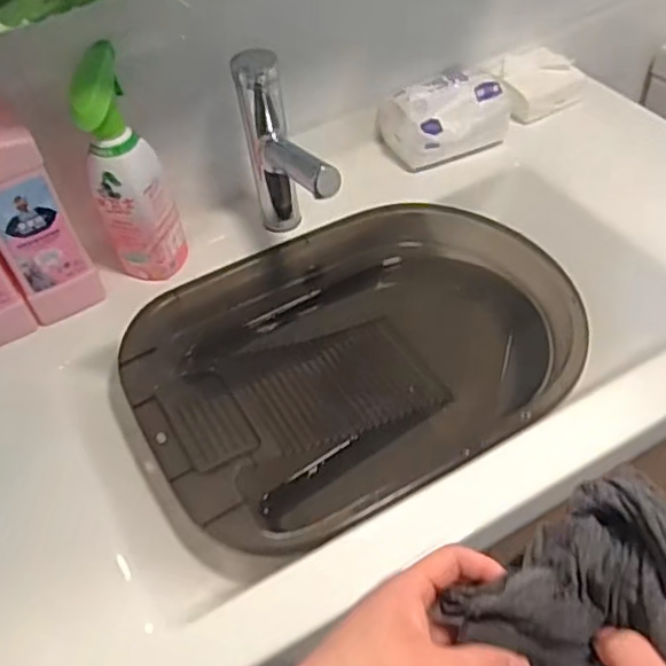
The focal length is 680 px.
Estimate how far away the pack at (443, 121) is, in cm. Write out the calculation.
Edge pixels: (380, 140), (510, 95)
True size ≈ 17.3 cm
Size in pixels = sqrt((510 - 380)^2 + (140 - 95)^2) = 138 px
Distance = focal length * true size / size in pixels = 680 * 17.3 / 138 = 85.2 cm
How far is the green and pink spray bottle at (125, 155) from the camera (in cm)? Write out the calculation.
Edge pixels: (82, 55), (164, 281)
True size ≈ 24.6 cm
Size in pixels = sqrt((164 - 82)^2 + (281 - 55)^2) = 240 px
Distance = focal length * true size / size in pixels = 680 * 24.6 / 240 = 69.7 cm
